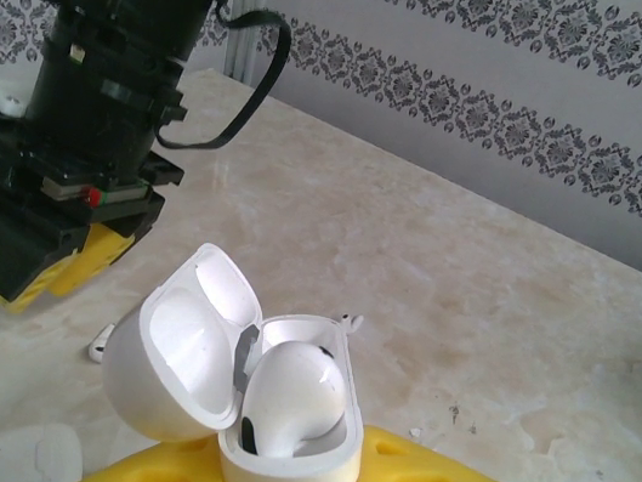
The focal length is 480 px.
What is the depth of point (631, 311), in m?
0.489
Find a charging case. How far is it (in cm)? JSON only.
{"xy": [183, 353], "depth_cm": 6.9}
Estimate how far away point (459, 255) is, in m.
0.498
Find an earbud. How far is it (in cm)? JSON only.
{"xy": [294, 395], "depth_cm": 6.7}
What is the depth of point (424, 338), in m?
0.383
